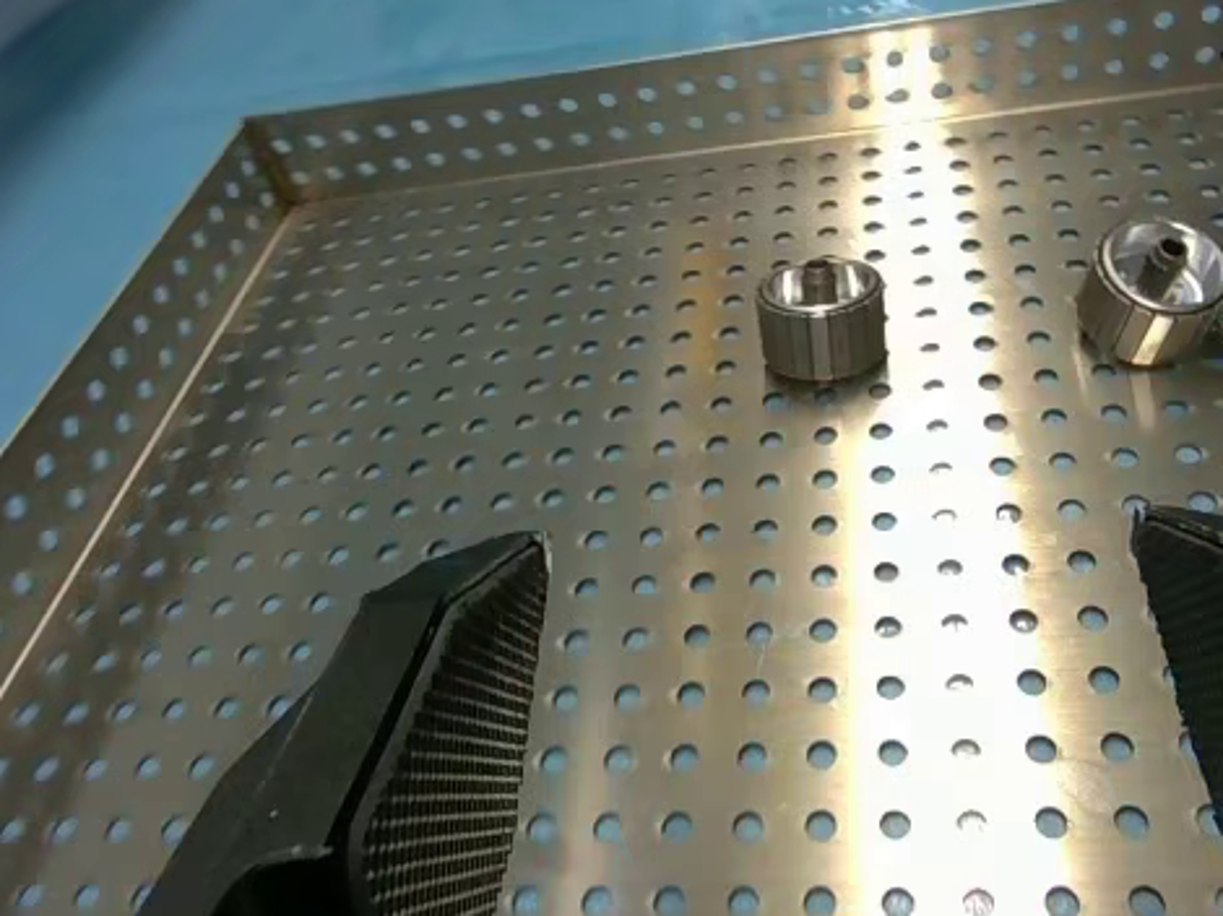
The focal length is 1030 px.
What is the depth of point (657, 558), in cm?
26.9
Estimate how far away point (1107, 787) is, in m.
0.209
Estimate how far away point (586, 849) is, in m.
0.221
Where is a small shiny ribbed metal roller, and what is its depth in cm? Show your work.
Location: (823, 303)
Edges: (818, 258), (824, 380)
Apparent size = sqrt((824 - 818)^2 + (380 - 258)^2) = 122 px
Real size ≈ 3.6 cm
Distance = focal length * real size / apparent size = 1030 * 3.6 / 122 = 30.4 cm
